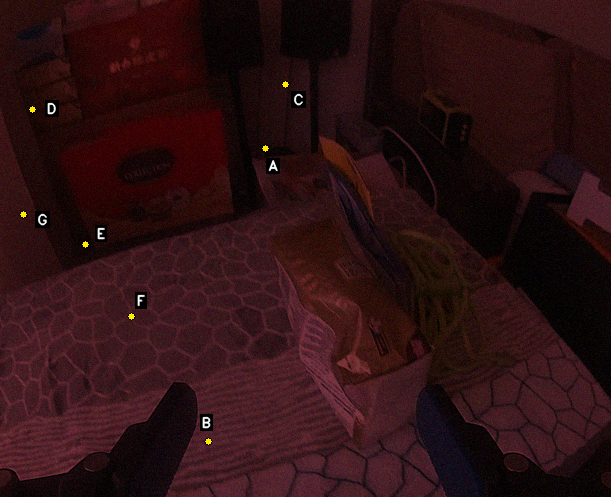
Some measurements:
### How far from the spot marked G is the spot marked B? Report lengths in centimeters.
The real-world distance between the spot marked B and the spot marked G is approximately 52.6 cm.

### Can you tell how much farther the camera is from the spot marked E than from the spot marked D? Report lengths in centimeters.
Depth-wise, the spot marked E exceeds the spot marked D by 15.6 cm.

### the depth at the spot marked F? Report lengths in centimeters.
Looking through the camera, the spot marked F is about 31.2 cm away.

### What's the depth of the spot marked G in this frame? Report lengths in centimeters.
The depth of the spot marked G is 48.0 cm.

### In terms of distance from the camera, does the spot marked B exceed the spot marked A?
No.

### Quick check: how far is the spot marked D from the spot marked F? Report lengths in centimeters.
The 3D distance between the spot marked D and the spot marked F comes to 59.2 cm.

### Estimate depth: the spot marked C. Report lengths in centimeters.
The spot marked C sits 103.4 cm from the camera.

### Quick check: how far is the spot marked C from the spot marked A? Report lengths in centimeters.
The spot marked C and the spot marked A sit about 21.5 cm from each other.

